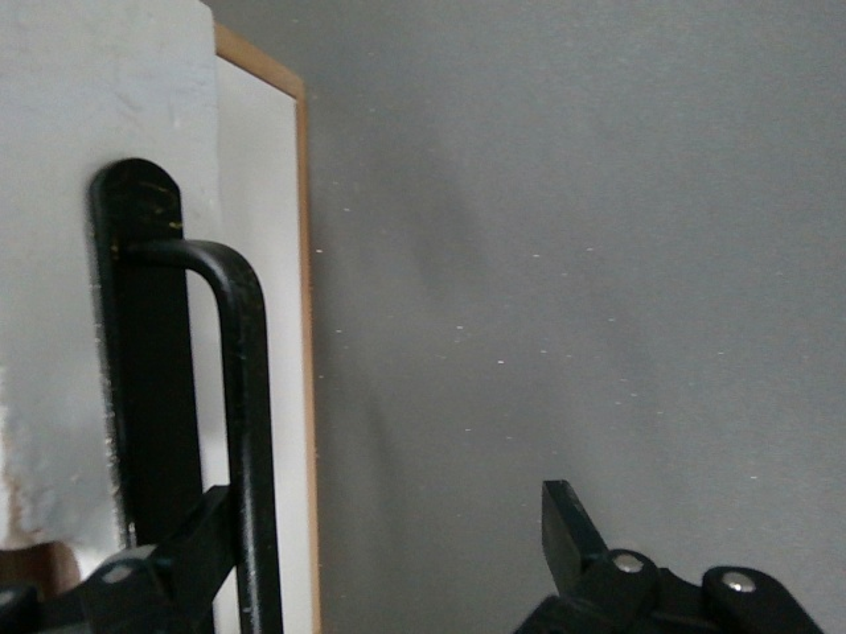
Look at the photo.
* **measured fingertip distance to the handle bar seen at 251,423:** 6.1 cm.
